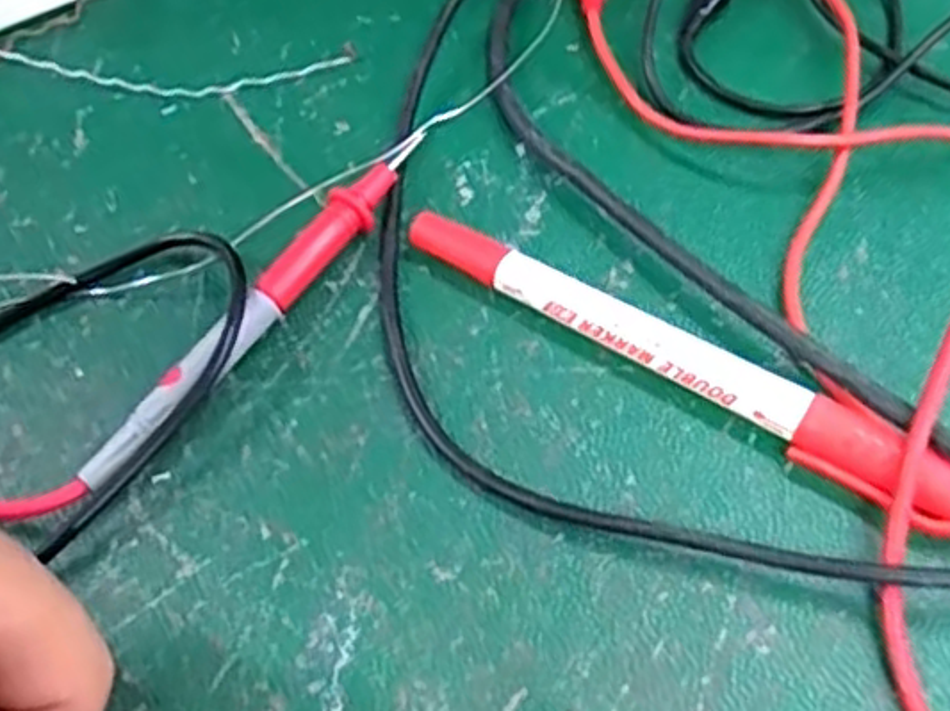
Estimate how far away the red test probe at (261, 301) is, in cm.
23.8
